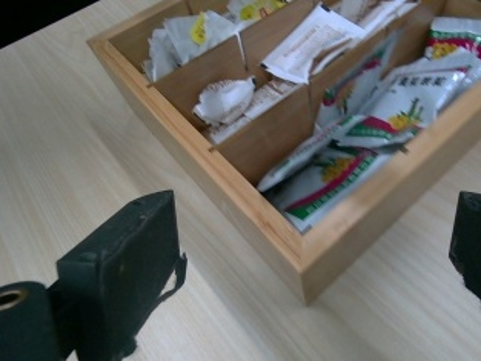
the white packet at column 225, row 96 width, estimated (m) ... 0.04
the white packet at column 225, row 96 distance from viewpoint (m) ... 0.23
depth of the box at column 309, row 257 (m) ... 0.14
